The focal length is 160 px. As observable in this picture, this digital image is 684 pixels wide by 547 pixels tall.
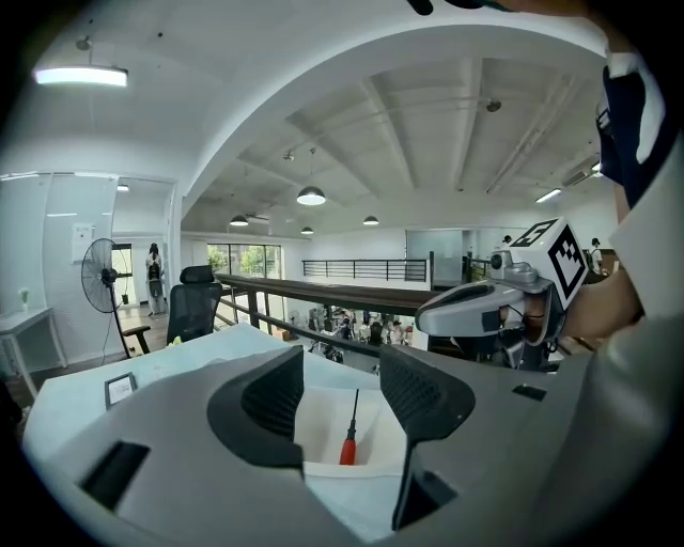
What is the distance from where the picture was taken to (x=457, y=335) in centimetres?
13.1

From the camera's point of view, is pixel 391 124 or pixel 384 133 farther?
pixel 384 133

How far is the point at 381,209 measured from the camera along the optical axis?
6062mm

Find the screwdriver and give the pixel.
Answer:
(350, 440)

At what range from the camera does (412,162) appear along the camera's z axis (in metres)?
3.75

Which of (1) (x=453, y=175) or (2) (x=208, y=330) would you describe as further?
(1) (x=453, y=175)

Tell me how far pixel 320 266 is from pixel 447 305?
7461mm

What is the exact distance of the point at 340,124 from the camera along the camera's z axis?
2.46 meters

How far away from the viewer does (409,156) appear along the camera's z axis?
348.3cm

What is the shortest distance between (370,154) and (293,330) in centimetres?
427.5

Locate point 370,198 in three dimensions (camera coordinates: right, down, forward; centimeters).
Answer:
(115.5, -294.1, 610.4)

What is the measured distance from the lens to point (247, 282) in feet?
3.09

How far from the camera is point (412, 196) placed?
5495 millimetres

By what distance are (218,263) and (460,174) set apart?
8.24 meters

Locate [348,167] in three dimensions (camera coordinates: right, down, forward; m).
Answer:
(0.199, -2.782, 3.874)

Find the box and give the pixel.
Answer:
[320, 422]

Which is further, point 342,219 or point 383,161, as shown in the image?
point 342,219

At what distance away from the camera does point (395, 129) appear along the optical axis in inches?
101.15

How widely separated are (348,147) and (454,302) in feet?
13.70
